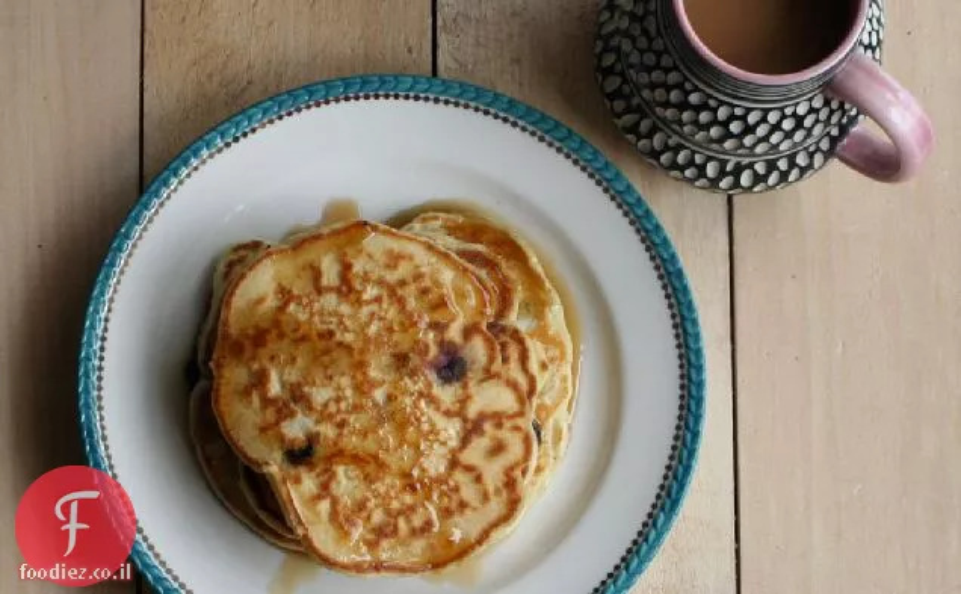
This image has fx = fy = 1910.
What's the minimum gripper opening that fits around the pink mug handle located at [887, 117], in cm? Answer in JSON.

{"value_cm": 3.3}

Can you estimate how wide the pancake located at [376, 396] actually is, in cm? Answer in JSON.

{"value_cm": 13.0}

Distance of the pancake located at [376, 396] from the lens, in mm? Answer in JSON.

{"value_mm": 682}

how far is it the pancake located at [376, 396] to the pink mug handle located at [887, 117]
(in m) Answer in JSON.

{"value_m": 0.205}

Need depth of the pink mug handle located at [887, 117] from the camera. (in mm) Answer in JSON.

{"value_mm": 666}

